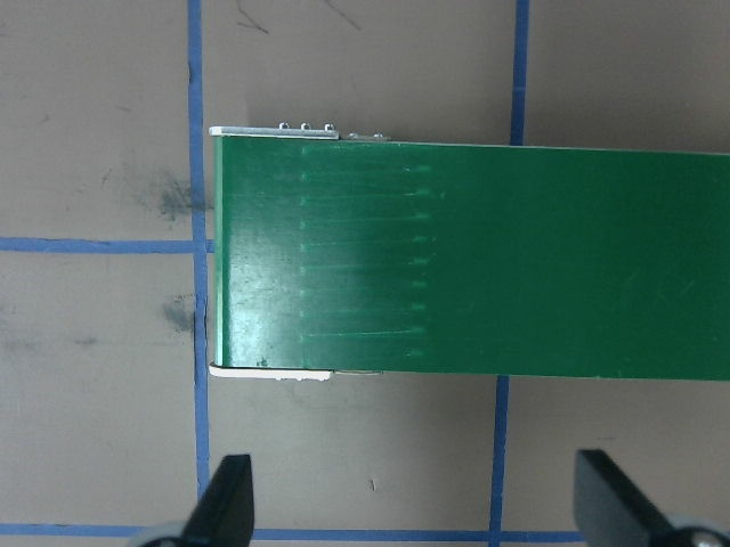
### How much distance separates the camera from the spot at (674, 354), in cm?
35.2cm

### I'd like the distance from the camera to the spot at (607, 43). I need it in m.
0.395m

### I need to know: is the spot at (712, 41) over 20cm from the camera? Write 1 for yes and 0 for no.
1

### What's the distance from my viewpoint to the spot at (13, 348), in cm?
41.6cm

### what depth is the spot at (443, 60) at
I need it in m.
0.395m

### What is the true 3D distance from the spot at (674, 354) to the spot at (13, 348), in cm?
49.1cm

